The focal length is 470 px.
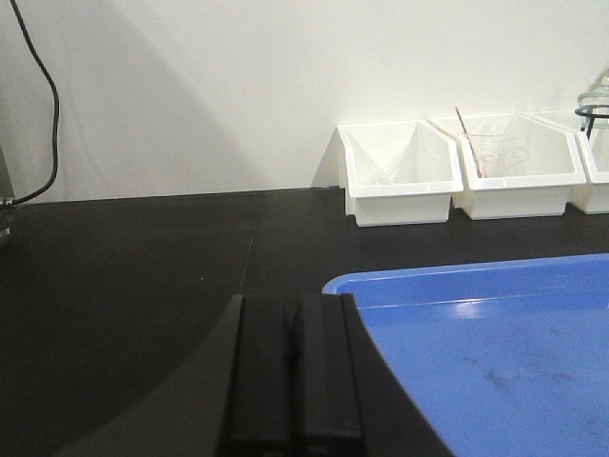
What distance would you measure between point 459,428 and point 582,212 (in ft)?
1.456

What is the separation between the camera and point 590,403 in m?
0.341

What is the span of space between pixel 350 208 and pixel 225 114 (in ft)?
0.957

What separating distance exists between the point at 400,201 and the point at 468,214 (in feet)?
0.330

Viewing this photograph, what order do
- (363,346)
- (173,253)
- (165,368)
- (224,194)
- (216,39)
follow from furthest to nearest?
1. (224,194)
2. (216,39)
3. (173,253)
4. (165,368)
5. (363,346)

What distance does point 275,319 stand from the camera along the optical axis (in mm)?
103

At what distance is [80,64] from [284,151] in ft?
1.208

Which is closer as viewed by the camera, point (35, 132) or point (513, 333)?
point (513, 333)

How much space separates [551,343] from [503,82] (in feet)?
1.791

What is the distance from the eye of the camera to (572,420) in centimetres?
32.9

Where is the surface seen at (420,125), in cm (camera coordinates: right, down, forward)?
(20.9, -14.0, 78.8)

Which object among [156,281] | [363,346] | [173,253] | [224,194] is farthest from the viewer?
[224,194]

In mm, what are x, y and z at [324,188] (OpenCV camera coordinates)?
(53, -38, 847)

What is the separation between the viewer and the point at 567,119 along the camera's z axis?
80.0cm

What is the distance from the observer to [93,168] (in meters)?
0.849

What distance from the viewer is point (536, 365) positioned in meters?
0.381

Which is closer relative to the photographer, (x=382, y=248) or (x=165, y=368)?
(x=165, y=368)

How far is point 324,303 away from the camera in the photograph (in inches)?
4.17

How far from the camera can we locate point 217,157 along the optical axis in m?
0.851

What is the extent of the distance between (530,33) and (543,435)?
26.83 inches

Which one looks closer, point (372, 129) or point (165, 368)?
point (165, 368)

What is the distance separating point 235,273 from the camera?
0.569 m

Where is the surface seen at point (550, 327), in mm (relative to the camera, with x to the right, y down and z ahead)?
(228, 105, 424)
